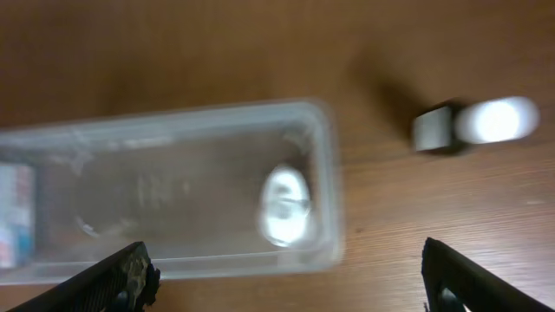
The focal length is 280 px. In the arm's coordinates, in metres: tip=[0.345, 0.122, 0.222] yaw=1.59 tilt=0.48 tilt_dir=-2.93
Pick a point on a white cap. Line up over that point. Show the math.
White cap: at (499, 120)
Going straight down, the gripper lands at: (295, 194)
Error right in the picture ~ 0.144 m
Error up in the picture ~ 0.063 m
Picture right, in the arm's axes = (cos(yaw), sin(yaw)) = (cos(1.59), sin(1.59)) = (-0.019, 1.000)
Picture up, in the arm's axes = (-sin(yaw), cos(yaw)) = (-1.000, -0.019)
Move = error right * picture right + error up * picture up = 0.144 * (-0.019, 1.000) + 0.063 * (-1.000, -0.019) = (-0.066, 0.143) m
Goal = tip + move = (0.345, 0.122) + (-0.066, 0.143) = (0.279, 0.265) m
Length of the move = sqrt((-0.066)**2 + 0.143**2) = 0.157 m
Lined up to begin with (within 0.02 m)? 0.157 >= 0.02, so no
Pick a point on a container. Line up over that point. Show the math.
Container: at (151, 178)
Going straight down, the gripper lands at: (295, 194)
Error right in the picture ~ -0.173 m
Error up in the picture ~ 0.015 m
Picture right, in the arm's axes = (cos(yaw), sin(yaw)) = (cos(1.59), sin(1.59)) = (-0.019, 1.000)
Picture up, in the arm's axes = (-sin(yaw), cos(yaw)) = (-1.000, -0.019)
Move = error right * picture right + error up * picture up = -0.173 * (-0.019, 1.000) + 0.015 * (-1.000, -0.019) = (-0.012, -0.173) m
Goal = tip + move = (0.345, 0.122) + (-0.012, -0.173) = (0.333, -0.051) m
Length of the move = sqrt((-0.012)**2 + (-0.173)**2) = 0.173 m
Lined up to begin with (within 0.02 m)? 0.173 >= 0.02, so no
